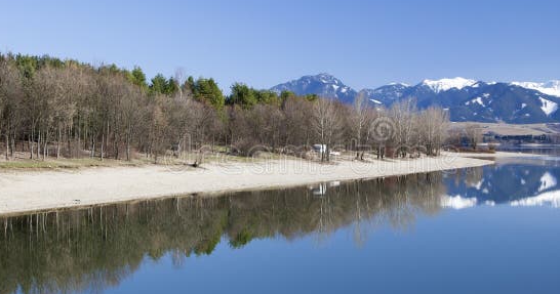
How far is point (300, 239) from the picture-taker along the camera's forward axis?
2222 centimetres

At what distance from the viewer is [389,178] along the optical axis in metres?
53.3

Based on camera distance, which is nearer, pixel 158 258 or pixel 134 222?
pixel 158 258

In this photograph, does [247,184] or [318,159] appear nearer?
[247,184]

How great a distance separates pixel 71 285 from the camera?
15.0 metres

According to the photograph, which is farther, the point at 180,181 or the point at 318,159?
the point at 318,159

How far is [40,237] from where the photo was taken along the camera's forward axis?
20.7m

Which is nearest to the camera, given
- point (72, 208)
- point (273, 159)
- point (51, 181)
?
point (72, 208)

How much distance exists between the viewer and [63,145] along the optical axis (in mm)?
50032

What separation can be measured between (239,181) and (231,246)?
846 inches

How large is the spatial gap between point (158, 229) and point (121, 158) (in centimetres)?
2807

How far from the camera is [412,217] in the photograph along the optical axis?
27.9 meters

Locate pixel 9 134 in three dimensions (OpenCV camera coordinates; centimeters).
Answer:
(-2374, -109, 4831)

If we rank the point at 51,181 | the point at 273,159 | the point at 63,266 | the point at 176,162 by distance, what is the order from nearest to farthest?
the point at 63,266, the point at 51,181, the point at 176,162, the point at 273,159

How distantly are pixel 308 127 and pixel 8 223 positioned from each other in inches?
2146

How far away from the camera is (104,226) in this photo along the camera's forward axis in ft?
76.0

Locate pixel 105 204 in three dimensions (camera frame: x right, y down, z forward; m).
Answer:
(-9.43, 3.11, 29.30)

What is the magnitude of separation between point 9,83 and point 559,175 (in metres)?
55.9

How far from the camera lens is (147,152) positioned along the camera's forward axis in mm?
54149

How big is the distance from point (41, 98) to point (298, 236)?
1269 inches

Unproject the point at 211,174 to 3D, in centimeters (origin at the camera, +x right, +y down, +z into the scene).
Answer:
(-562, 230, 4427)

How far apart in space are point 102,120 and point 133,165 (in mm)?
8818

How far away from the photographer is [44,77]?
4709 centimetres
